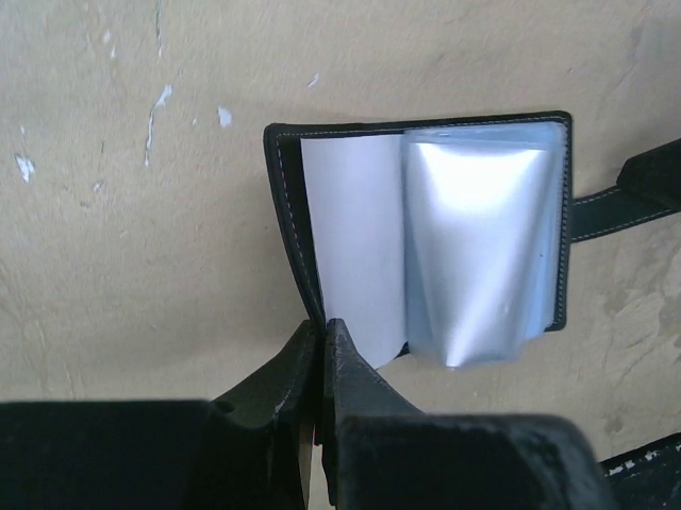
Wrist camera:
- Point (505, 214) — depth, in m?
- approximately 0.167 meters
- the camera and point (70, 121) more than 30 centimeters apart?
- no
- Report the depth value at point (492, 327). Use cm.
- approximately 17.5 centimeters
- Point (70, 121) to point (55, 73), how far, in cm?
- approximately 1.6 centimeters
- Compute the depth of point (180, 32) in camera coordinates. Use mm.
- approximately 146 millimeters
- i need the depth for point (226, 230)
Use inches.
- approximately 6.5 inches
